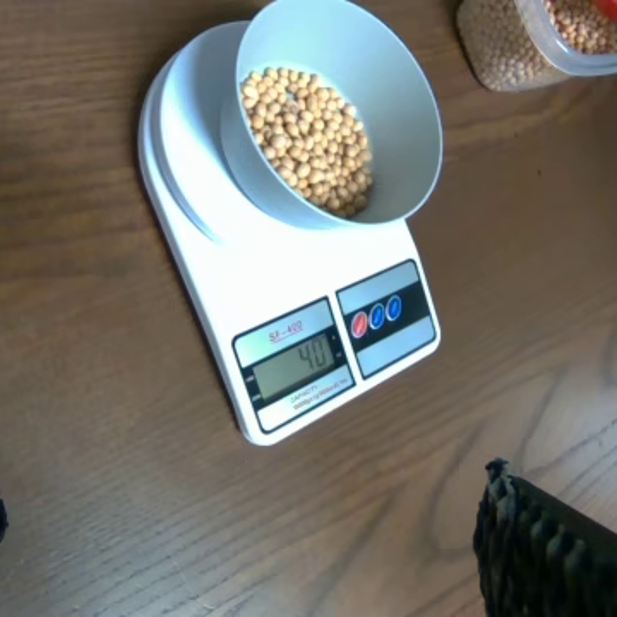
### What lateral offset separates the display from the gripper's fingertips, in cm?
3.3 cm right

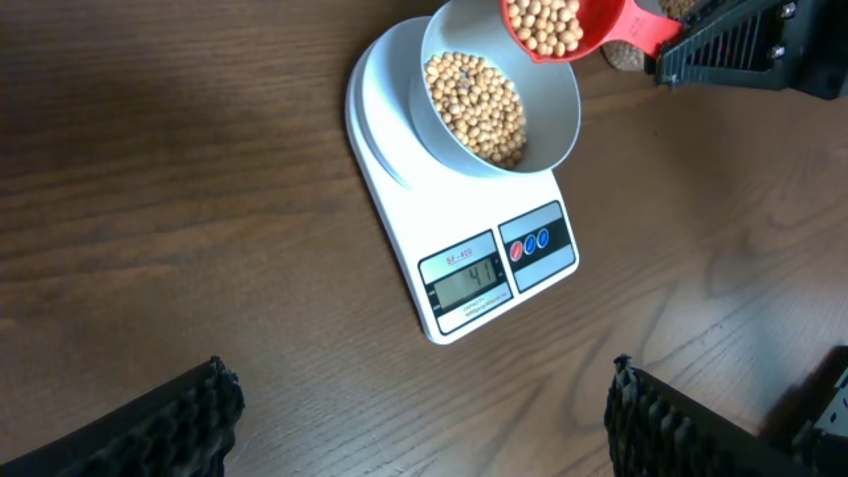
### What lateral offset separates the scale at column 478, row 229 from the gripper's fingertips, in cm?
3.8 cm right

